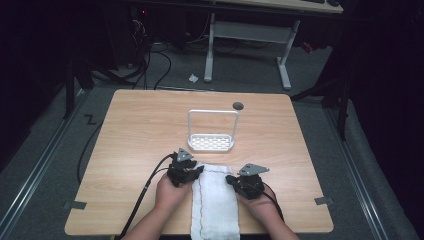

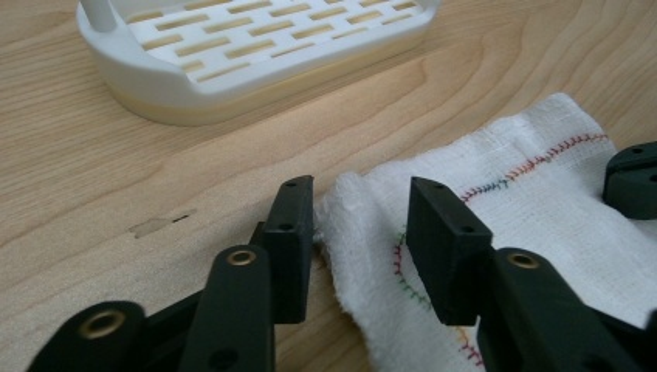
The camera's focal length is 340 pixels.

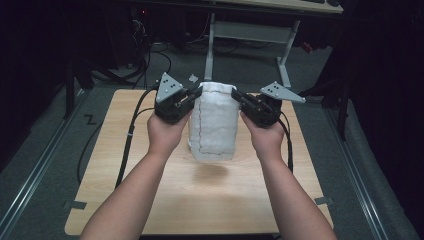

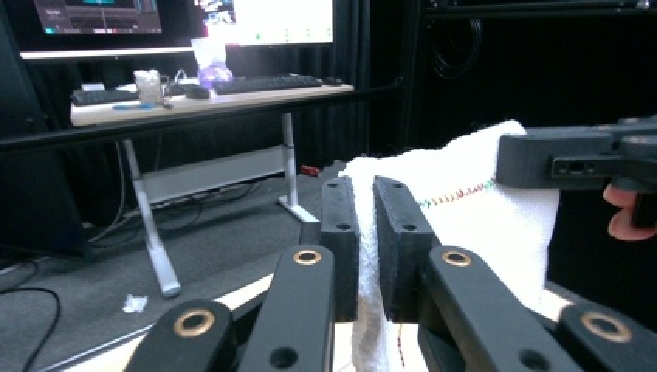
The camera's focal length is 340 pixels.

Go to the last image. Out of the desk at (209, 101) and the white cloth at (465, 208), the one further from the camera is the desk.
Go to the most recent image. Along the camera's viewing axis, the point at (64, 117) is 63 in out.
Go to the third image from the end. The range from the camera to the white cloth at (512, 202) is 5 in.
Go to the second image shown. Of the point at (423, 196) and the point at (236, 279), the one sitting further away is the point at (423, 196).
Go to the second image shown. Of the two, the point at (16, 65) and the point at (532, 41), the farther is the point at (532, 41).
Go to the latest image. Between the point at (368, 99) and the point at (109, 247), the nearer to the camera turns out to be the point at (368, 99).
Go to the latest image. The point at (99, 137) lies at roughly 34 in from the camera.
